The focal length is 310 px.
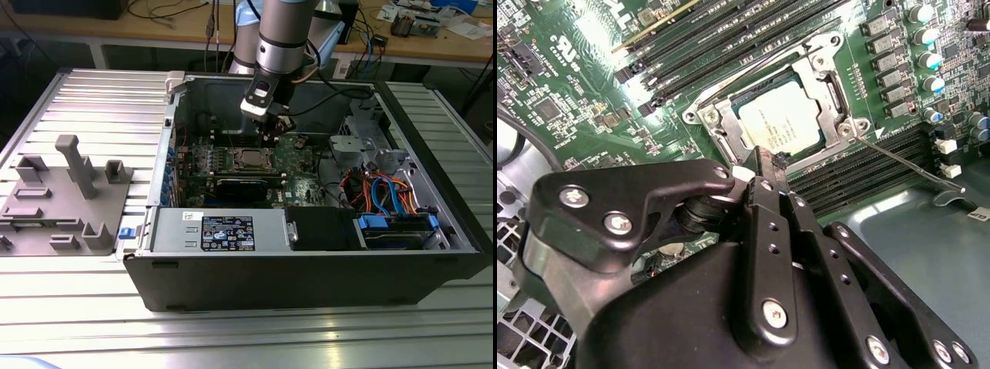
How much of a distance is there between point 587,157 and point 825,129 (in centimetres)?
15.4

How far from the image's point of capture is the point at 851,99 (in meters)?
0.186

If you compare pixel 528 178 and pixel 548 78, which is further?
pixel 528 178

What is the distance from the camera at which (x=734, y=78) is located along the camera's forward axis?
175mm

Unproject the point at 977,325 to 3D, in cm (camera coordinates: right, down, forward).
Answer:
(10.9, 6.6, 14.0)

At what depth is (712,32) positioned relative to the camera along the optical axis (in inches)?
6.41

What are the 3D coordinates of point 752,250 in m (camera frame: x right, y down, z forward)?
(0.003, 0.018, 0.079)

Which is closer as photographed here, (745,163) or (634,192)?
(634,192)

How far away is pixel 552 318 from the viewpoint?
0.727 feet

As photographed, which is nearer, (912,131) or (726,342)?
(726,342)

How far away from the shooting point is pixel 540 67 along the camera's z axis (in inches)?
6.73

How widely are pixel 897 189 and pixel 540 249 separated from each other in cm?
22.0

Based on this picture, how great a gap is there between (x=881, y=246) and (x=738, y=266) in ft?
0.503

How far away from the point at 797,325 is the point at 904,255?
153mm

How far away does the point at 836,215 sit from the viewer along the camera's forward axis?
0.229 metres

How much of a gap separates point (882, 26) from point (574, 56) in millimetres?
169

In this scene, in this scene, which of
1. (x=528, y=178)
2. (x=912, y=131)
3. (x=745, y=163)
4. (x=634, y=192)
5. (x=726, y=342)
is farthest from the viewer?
(x=528, y=178)

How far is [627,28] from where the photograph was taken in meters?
0.163

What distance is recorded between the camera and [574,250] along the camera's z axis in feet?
0.219

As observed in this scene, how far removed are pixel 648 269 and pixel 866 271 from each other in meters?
0.177

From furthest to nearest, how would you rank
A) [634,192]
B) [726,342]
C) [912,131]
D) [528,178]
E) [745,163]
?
[528,178], [912,131], [745,163], [634,192], [726,342]

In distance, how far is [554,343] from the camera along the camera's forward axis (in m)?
0.214

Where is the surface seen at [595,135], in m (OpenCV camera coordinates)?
(-0.094, -0.030, 0.193)
